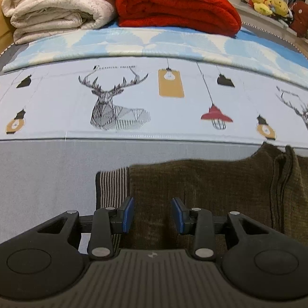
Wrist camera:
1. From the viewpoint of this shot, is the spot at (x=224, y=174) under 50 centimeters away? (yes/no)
Yes.
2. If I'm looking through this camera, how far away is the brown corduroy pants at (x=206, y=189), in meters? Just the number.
0.25
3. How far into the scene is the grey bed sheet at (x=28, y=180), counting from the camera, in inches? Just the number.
11
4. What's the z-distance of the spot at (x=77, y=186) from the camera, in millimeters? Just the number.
276
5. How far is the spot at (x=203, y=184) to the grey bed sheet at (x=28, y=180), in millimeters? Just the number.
311
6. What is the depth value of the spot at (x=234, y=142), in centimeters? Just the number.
35
